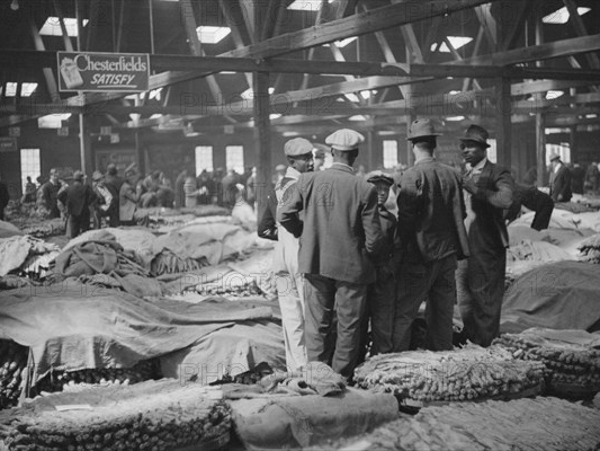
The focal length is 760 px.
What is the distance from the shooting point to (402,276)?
5545mm

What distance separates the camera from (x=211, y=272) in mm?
8488

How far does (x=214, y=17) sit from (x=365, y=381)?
14217 mm

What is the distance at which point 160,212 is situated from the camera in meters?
15.8

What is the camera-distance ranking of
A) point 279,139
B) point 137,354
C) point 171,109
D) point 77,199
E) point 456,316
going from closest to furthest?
point 137,354
point 456,316
point 77,199
point 171,109
point 279,139

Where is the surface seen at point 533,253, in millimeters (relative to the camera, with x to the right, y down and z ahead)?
(2783, 329, 9083)

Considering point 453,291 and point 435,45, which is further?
point 435,45

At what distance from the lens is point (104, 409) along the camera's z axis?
414 centimetres

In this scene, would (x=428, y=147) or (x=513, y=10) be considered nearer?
(x=428, y=147)

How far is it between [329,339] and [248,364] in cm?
65

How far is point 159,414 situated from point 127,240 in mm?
5540

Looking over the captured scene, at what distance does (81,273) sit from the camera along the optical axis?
7718 mm

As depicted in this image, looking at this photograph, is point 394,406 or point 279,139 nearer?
point 394,406

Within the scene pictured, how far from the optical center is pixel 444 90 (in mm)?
22603

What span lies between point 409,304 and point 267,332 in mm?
1198

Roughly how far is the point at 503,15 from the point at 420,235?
9.26m

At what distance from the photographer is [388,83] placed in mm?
14507

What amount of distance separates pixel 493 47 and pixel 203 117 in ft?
41.6

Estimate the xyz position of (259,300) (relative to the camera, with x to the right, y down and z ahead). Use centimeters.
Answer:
(-41, 76, 764)

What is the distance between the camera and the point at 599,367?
5391mm

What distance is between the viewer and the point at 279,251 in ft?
19.2

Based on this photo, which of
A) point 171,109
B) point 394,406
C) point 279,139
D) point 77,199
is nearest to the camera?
point 394,406

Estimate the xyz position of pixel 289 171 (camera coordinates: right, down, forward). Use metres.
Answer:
(-0.08, -0.41, 5.83)
